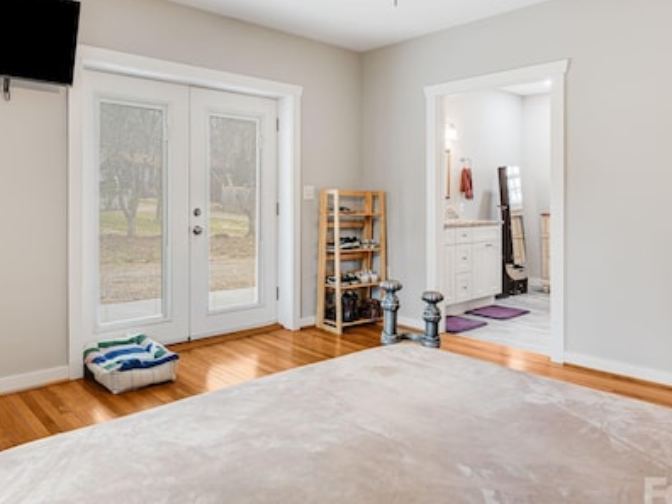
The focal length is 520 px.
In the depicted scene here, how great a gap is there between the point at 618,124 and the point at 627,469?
2988 millimetres

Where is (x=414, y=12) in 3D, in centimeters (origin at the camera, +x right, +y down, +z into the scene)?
(60, -187, 402)

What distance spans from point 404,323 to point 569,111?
2285mm

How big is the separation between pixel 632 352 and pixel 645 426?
2484 mm

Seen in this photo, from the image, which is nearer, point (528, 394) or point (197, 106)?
point (528, 394)

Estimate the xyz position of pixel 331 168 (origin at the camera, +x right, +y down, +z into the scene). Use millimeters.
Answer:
(-57, -800, 4935)

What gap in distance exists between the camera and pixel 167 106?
12.5 feet

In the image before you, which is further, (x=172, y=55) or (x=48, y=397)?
(x=172, y=55)

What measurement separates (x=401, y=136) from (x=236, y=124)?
1.54m

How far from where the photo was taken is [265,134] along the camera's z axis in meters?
4.52

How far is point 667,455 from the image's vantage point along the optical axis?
137 cm

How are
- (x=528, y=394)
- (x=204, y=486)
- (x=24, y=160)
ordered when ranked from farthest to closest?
(x=24, y=160) > (x=528, y=394) > (x=204, y=486)

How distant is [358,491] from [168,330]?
10.4 feet

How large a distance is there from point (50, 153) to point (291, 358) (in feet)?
7.18

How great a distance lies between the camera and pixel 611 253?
377cm

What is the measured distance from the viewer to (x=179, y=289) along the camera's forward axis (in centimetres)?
403

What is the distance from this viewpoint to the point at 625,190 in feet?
12.1

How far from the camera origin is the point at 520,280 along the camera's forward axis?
22.2 feet

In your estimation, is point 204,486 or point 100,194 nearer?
point 204,486

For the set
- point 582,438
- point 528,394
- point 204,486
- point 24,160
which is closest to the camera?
point 204,486

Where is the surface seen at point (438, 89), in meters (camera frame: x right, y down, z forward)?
(0.87, -1.42, 4.55)

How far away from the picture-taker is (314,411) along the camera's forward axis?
1567mm

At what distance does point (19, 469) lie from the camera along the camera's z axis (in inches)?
45.9
